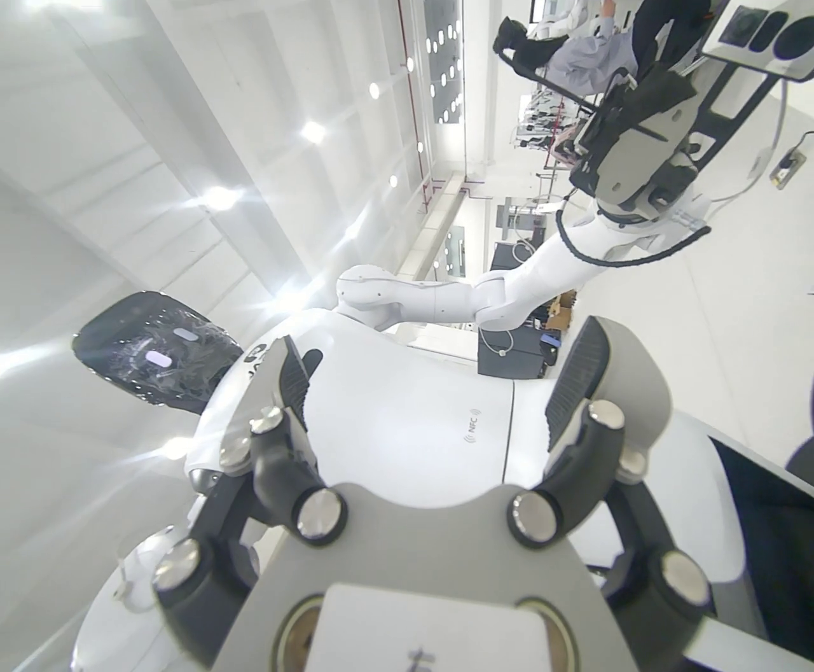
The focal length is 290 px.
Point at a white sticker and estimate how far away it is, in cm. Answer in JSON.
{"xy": [365, 629], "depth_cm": 4.3}
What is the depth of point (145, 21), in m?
3.232
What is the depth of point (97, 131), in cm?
328.1
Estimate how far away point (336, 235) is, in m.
5.831
